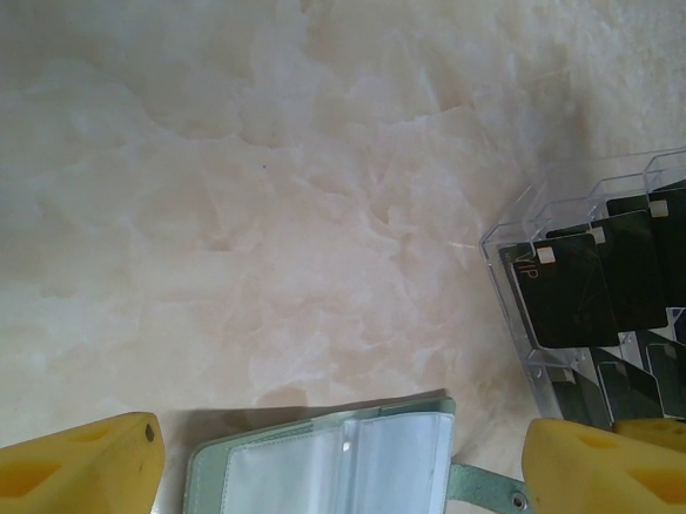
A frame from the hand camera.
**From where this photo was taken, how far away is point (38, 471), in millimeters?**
69 millimeters

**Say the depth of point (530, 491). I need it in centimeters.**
9.1 centimeters

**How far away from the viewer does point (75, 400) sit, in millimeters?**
148 millimeters

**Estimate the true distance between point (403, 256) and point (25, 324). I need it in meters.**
0.166 meters

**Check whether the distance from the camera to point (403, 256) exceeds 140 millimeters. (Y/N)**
Y

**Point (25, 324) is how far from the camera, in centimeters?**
13.9 centimeters

